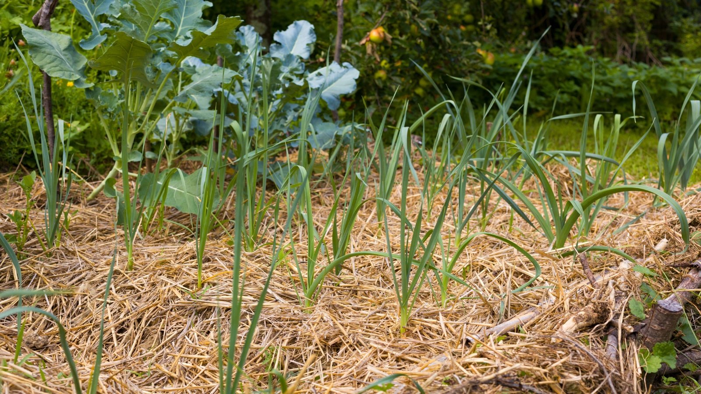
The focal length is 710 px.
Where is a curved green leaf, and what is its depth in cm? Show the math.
Pixel: (208, 38)
Opposite edges: (177, 54), (240, 21)
Span in pixels = sqrt((240 - 177)**2 + (54 - 21)**2) = 71 px
Actual span ~ 21.3 cm
Distance from the camera = focal length * actual span / span in pixels = 710 * 21.3 / 71 = 213.0 cm
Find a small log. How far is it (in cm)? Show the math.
Pixel: (516, 320)
Opposite edges: (478, 339), (554, 300)
Span in pixels = sqrt((554 - 478)**2 + (339 - 300)**2) = 85 px
Actual span ~ 20.0 cm
Distance from the camera = focal length * actual span / span in pixels = 710 * 20.0 / 85 = 167.1 cm
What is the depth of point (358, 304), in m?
1.825
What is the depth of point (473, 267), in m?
1.992
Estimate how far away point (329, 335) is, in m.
1.671
